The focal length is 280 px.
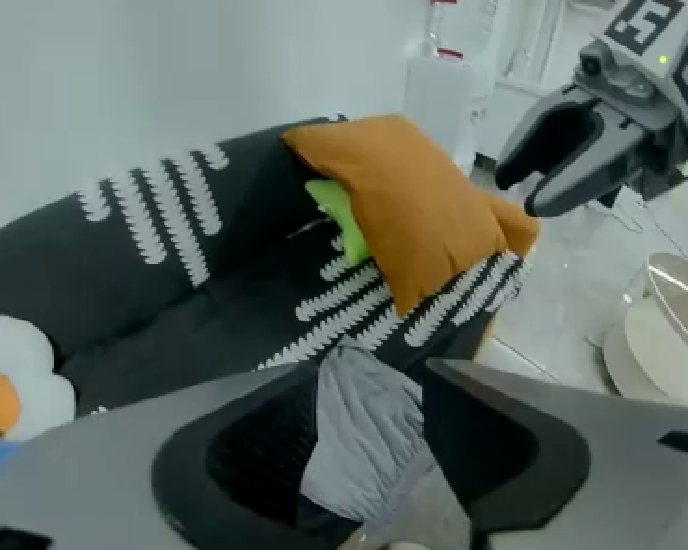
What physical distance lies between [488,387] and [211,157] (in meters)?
0.657

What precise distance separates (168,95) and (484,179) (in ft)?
6.859

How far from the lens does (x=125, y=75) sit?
0.367 m

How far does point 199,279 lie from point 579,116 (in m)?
0.727

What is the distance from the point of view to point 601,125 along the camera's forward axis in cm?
13.5

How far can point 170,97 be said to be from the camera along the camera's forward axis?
454 millimetres

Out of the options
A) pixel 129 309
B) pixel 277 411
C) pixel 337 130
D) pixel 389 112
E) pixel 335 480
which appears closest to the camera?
pixel 277 411

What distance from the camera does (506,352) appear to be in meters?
0.981

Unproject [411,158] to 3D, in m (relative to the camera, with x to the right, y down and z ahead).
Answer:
(0.157, -0.268, 0.599)

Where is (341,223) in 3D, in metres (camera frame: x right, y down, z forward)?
(-0.008, -0.126, 0.688)

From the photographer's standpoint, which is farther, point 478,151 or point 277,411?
point 478,151

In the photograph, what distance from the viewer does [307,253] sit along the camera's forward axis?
732 mm

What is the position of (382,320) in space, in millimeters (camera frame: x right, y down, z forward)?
(81, 99, 605)

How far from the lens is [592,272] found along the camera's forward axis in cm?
127.0

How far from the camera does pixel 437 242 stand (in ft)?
1.742

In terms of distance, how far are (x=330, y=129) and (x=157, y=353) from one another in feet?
2.082

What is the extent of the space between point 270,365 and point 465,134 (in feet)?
3.661

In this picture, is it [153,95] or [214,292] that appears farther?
[214,292]

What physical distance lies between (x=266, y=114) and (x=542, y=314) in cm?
132.4

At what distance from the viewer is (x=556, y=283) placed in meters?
1.221

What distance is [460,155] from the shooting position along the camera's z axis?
1.088 m

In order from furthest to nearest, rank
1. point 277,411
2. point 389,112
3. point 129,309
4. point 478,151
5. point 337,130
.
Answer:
point 478,151, point 389,112, point 337,130, point 129,309, point 277,411

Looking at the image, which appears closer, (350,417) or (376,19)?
(350,417)
